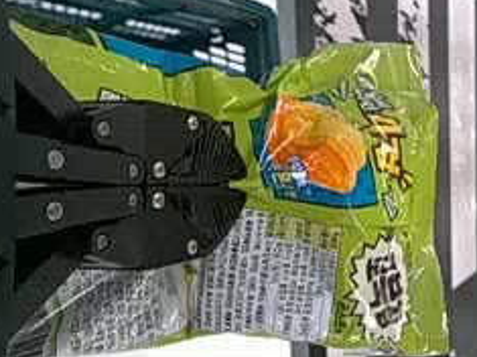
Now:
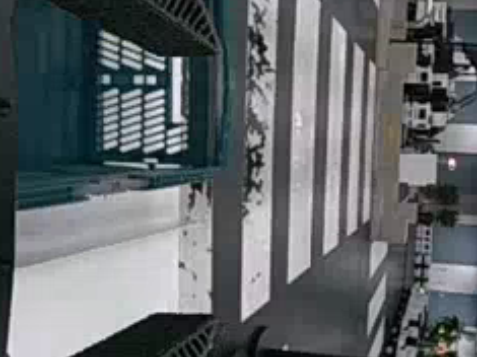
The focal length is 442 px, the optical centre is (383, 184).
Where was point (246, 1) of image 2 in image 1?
[395, 11]
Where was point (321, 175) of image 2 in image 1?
out of view
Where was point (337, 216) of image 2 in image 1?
out of view
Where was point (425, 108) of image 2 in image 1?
out of view
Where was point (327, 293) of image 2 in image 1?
out of view
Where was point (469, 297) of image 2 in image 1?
out of view
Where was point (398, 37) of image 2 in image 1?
out of view
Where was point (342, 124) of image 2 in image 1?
out of view
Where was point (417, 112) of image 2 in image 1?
out of view
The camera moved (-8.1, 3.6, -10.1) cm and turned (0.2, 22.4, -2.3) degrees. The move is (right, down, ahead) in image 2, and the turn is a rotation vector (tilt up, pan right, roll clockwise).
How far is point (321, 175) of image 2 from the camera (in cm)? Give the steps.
Same point in image 1: out of view, so can't triangulate
Estimated depth ≈ 397.6 cm
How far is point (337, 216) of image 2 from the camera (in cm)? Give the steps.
Same point in image 1: out of view, so can't triangulate
Estimated depth ≈ 467.0 cm
